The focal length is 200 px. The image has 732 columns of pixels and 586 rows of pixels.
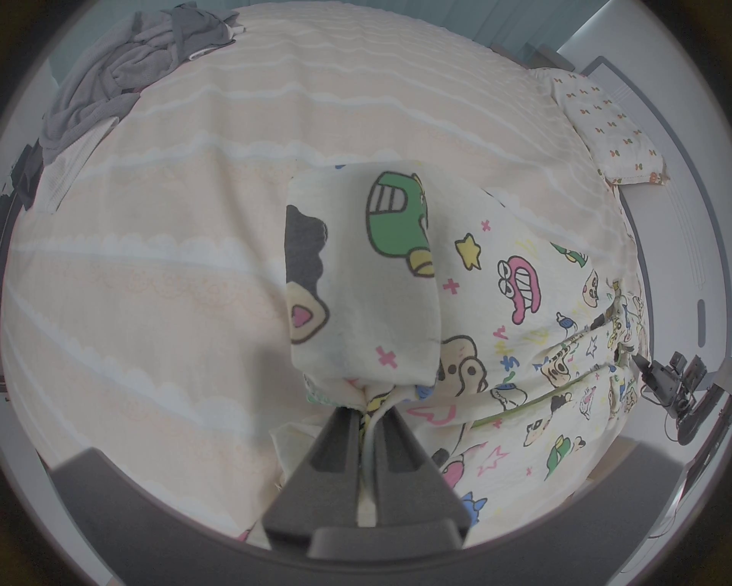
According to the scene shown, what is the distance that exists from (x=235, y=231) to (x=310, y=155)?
0.06 metres

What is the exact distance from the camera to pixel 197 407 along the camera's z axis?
2.77 inches

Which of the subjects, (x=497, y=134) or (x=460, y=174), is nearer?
(x=460, y=174)

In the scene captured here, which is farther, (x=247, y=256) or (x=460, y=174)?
(x=460, y=174)

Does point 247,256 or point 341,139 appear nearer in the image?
point 247,256

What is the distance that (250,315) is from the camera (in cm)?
8.1

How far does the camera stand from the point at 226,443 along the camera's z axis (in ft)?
0.23

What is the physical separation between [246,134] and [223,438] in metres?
0.18

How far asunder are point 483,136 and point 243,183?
0.699 ft

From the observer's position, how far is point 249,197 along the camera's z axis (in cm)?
9.1

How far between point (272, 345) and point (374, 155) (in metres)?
0.12

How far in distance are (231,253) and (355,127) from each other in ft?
0.38

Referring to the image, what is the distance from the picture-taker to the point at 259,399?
0.07 meters

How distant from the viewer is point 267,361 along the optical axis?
0.08 meters

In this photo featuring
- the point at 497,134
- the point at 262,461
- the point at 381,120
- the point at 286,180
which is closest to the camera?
the point at 262,461

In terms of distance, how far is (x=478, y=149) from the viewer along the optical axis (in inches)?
5.37

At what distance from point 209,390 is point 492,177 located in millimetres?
237

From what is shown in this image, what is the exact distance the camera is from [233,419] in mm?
72

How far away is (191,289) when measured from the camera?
3.08 inches

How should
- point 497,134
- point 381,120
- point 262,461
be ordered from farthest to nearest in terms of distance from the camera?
1. point 497,134
2. point 381,120
3. point 262,461

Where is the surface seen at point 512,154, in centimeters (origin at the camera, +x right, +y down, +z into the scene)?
(15.5, -14.6, 15.0)

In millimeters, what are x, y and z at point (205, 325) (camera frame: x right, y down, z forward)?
(-76, 15, 77)

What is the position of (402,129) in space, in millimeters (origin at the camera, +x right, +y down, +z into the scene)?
(28, -123, 121)
